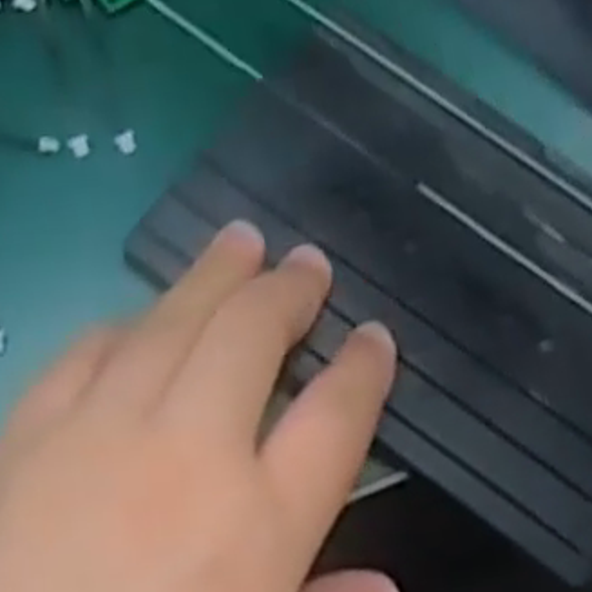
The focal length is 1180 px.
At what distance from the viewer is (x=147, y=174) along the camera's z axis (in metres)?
0.33

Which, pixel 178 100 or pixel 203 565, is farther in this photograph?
pixel 178 100

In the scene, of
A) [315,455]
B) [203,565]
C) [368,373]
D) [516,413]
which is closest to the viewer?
[203,565]

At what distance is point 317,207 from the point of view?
32.9cm

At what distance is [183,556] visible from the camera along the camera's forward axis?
0.23 meters

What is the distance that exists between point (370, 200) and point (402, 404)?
0.06 m

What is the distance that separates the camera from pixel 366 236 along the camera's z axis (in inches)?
12.90

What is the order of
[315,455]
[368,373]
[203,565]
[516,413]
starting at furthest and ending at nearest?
[516,413] → [368,373] → [315,455] → [203,565]

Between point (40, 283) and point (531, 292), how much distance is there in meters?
0.14

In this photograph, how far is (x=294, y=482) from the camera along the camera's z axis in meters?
0.26

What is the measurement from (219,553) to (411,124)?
0.484 ft

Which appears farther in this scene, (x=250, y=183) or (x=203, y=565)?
(x=250, y=183)

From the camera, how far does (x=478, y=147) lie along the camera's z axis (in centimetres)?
33.6

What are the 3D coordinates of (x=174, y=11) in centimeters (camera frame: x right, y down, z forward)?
(-3.6, -8.4, 34.2)

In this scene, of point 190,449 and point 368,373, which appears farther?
point 368,373

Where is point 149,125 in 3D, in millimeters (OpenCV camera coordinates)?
(-42, -49, 336)

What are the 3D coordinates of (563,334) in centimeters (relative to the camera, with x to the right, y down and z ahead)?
(7.3, 1.0, 32.6)

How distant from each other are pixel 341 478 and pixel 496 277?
0.09m

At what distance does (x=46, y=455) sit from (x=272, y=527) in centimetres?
5.2

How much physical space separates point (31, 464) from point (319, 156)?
12.4 centimetres

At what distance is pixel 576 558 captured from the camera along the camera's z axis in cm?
31.1

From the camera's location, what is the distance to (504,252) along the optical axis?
0.33 m

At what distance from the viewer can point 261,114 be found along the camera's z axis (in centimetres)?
33.5
